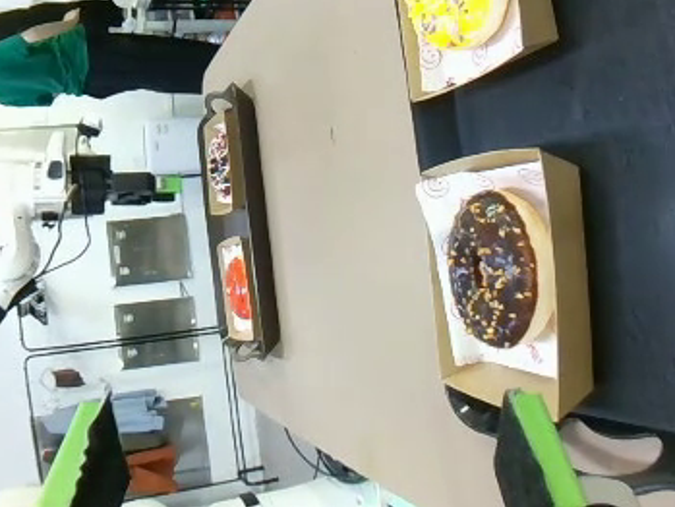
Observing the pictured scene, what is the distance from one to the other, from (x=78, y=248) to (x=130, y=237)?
0.357 m

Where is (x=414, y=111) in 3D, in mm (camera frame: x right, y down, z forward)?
(54, -98, 479)

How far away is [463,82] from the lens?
0.419 metres

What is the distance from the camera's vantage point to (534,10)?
35.7 cm

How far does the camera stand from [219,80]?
1123 mm

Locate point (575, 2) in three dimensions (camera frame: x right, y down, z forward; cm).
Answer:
(13.0, -13.3, 34.7)

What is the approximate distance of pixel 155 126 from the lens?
4471 mm

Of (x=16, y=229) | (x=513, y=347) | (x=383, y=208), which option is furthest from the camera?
(x=16, y=229)

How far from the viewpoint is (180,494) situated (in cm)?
448.9

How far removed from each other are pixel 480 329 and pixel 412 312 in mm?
162

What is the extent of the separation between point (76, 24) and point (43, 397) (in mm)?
2580

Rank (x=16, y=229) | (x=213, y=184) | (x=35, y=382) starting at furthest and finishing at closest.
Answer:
(x=35, y=382) → (x=213, y=184) → (x=16, y=229)

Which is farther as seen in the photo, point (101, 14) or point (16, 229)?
point (101, 14)

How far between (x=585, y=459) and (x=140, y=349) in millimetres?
4379

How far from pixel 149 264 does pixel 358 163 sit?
408.6 cm

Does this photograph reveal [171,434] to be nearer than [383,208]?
No

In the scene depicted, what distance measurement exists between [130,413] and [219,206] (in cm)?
360.8

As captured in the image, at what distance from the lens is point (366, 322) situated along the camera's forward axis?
0.672 m

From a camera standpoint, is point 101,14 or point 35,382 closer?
point 101,14

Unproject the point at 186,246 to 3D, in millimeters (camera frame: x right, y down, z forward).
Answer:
(-1003, -41, 4610)

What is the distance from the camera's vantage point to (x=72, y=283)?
435.9 centimetres

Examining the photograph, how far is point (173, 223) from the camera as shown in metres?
4.590

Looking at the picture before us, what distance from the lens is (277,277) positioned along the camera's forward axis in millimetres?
924
